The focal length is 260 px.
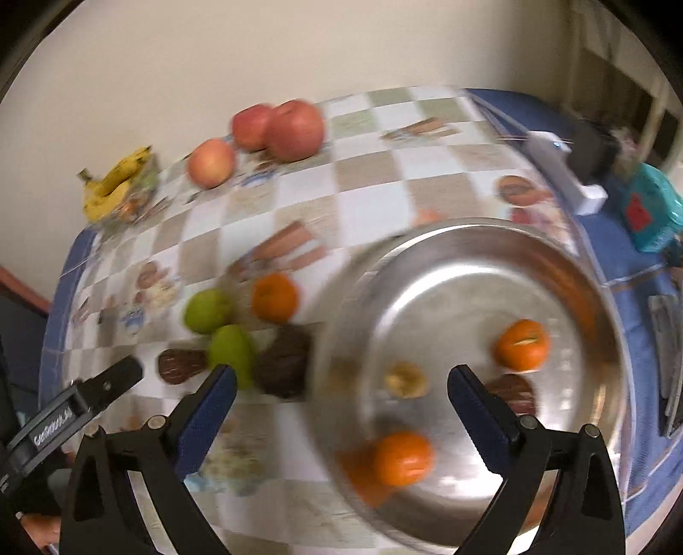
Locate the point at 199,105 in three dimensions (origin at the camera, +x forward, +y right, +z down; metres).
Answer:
(0.319, -0.246, -0.327)

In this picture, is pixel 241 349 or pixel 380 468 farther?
pixel 241 349

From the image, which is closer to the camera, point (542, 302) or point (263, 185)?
point (542, 302)

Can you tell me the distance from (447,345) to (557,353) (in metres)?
0.10

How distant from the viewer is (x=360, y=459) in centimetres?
14.2

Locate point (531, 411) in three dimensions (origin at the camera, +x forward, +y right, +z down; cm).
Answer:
(11.7, 11.7, 7.2)

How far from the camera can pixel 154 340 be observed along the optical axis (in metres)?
0.24

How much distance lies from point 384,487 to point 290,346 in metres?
0.12

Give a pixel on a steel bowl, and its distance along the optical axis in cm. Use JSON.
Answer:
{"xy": [470, 239], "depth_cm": 17.6}

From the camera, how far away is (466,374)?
0.307ft

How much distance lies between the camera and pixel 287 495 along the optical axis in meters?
0.15

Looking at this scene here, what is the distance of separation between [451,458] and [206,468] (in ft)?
0.65

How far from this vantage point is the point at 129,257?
309 millimetres

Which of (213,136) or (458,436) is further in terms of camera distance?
(213,136)

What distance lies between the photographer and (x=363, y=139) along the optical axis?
288 millimetres

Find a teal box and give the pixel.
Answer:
[652, 214]

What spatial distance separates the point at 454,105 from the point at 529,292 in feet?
0.96

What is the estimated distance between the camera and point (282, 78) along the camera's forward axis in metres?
0.31

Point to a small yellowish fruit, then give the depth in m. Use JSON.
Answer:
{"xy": [405, 380], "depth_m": 0.152}

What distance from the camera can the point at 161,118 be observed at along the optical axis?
1.038 ft
